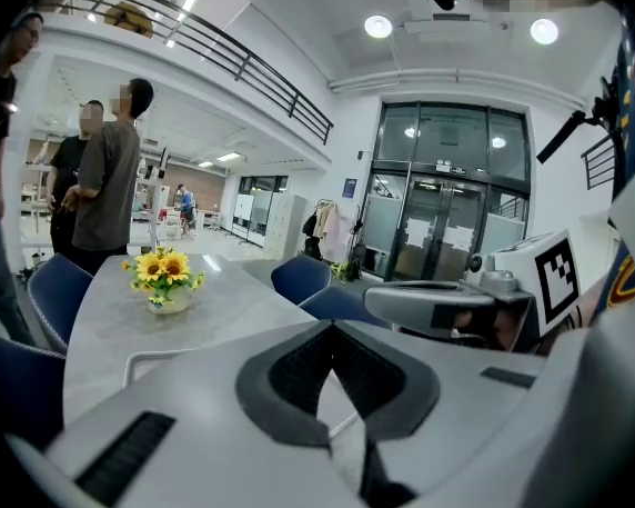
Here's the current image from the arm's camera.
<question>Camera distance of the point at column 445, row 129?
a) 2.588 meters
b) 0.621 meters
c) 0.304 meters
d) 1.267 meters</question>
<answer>a</answer>
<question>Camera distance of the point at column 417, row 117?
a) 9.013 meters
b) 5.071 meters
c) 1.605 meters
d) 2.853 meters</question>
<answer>d</answer>
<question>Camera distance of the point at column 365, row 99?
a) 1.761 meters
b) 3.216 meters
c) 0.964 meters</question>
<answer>b</answer>
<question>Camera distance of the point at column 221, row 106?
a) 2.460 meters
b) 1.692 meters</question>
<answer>b</answer>
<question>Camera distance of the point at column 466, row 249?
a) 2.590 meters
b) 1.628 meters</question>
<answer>a</answer>
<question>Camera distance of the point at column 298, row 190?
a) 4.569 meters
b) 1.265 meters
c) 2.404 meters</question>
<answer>a</answer>
